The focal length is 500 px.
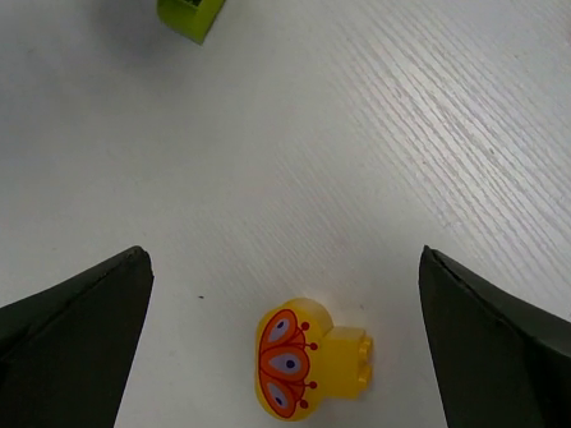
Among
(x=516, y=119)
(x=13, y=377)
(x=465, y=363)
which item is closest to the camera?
(x=13, y=377)

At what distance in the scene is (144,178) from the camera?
1.114 feet

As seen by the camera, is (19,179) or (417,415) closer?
(417,415)

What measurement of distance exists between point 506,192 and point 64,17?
1.060ft

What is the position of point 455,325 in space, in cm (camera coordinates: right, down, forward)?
(3.9, 2.6, 11.4)

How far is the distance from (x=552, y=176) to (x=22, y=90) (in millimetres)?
362

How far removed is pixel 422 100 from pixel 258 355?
0.174 metres

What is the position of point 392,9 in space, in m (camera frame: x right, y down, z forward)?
(0.064, -0.123, 0.295)

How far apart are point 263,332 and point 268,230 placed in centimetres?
6.5

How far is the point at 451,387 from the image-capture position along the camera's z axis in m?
0.118

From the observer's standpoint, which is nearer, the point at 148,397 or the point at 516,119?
the point at 516,119

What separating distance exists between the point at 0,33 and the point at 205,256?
234 mm

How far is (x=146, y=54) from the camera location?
0.342 meters

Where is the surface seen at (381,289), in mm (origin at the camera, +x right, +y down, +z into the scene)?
(57, 44, 294)

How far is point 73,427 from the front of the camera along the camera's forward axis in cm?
10.3

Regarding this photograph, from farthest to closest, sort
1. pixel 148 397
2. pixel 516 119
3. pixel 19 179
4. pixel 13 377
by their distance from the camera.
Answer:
pixel 19 179 → pixel 148 397 → pixel 516 119 → pixel 13 377

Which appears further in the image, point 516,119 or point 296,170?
point 296,170

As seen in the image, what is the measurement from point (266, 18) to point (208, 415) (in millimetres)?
256

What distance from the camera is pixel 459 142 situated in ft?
0.928

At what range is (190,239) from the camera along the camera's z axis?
1.079 ft

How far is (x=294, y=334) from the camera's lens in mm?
276

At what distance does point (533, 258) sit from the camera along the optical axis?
0.888ft

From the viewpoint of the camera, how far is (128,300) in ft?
0.433
